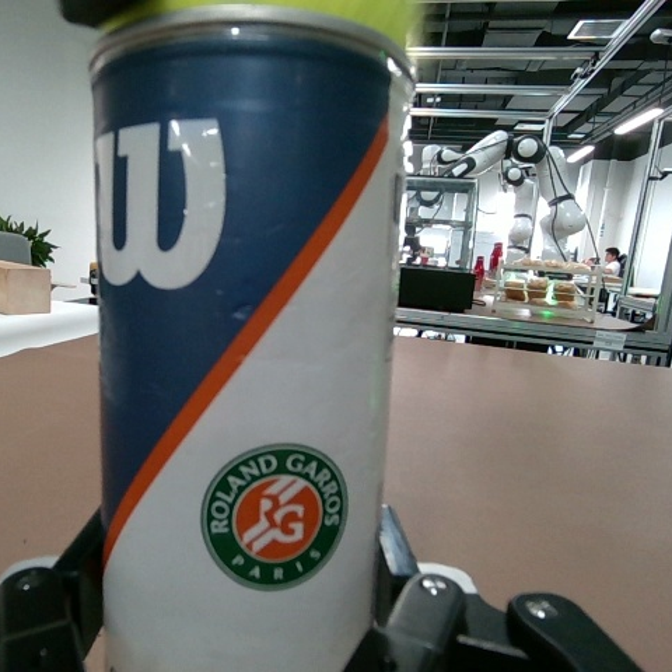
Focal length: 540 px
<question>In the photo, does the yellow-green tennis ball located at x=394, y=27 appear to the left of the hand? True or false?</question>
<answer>false</answer>
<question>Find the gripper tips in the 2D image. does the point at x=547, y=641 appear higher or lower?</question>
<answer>lower</answer>
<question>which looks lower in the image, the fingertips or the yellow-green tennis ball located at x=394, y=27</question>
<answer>the fingertips</answer>
